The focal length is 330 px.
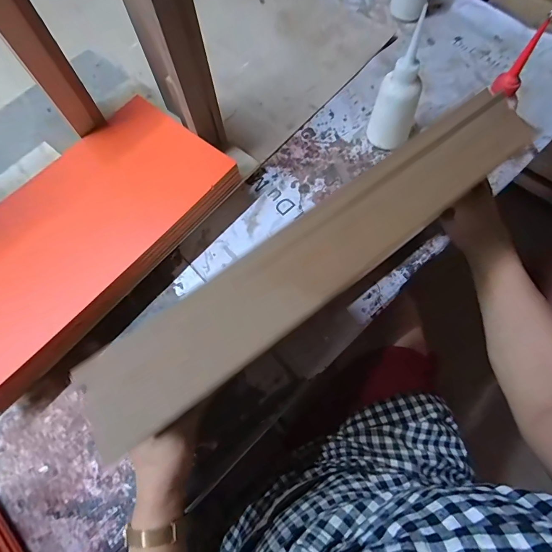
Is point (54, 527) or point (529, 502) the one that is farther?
point (54, 527)

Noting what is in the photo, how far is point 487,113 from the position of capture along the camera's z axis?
267 mm

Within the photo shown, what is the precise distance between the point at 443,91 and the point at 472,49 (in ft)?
0.456

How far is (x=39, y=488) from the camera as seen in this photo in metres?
0.359

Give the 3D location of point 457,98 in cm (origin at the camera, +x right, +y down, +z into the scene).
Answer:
(29.9, -29.1, 55.3)

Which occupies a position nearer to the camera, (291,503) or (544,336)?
(544,336)

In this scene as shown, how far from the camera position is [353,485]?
36.1 centimetres

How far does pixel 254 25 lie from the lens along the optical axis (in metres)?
0.626

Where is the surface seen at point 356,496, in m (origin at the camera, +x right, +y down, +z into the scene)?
(0.085, 0.233, 0.342)

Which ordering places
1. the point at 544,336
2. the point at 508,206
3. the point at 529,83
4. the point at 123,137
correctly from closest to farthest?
1. the point at 544,336
2. the point at 123,137
3. the point at 529,83
4. the point at 508,206

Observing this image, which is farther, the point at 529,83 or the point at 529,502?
the point at 529,83

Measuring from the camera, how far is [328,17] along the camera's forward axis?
650 mm

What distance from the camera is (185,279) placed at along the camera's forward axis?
1.481 ft

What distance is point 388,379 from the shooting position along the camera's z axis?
590 millimetres

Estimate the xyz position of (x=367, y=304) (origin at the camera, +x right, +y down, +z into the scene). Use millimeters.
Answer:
(116, 37, 420)

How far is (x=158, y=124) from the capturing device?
18.89 inches

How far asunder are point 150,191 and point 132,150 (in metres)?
0.066

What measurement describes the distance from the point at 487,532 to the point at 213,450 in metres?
0.270

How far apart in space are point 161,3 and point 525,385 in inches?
20.92

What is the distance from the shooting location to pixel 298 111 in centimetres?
56.0

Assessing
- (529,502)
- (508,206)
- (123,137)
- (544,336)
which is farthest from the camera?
(508,206)

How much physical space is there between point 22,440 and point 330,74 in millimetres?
692

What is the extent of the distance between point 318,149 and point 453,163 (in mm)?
300
